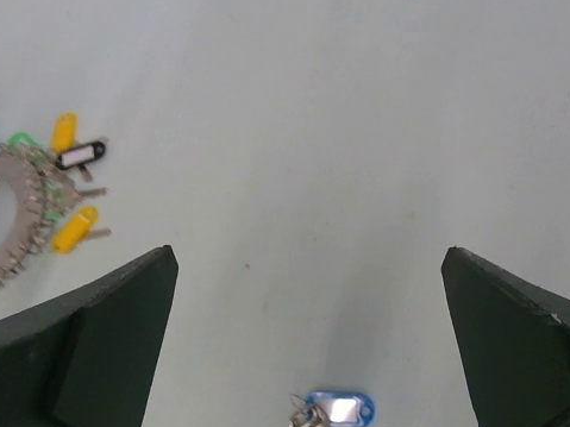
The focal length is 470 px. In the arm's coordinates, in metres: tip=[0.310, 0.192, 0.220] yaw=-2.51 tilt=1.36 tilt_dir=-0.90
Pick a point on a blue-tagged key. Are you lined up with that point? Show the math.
Blue-tagged key: pixel (350, 410)
Spot straight below the gripper: (371, 355)
Offset right in the picture ≈ -0.017 m
Offset up in the picture ≈ -0.036 m
Picture right, in the arm's axes = (cos(yaw), sin(yaw)) = (cos(-2.51), sin(-2.51)) = (-0.807, -0.590)
Picture up, in the arm's axes = (-sin(yaw), cos(yaw)) = (0.590, -0.807)
Move = offset right * picture right + offset up * picture up = -0.017 * (-0.807, -0.590) + (-0.036) * (0.590, -0.807) = (-0.008, 0.039) m
New position = tip + move = (0.310, 0.192) + (-0.008, 0.039) = (0.302, 0.231) m
Distance to move = sqrt((-0.008)^2 + 0.039^2) = 0.040 m
Lined up (within 0.02 m)? 0.040 >= 0.02, so no
